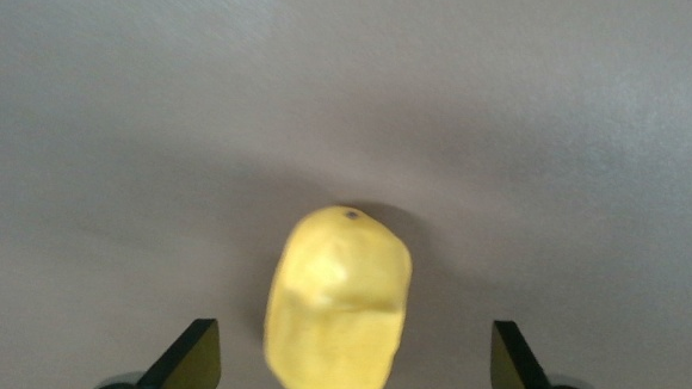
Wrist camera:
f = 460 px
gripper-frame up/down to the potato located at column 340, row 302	Up by 20 millimetres
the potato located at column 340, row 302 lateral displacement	Left by 5 millimetres
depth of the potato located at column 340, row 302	155 millimetres
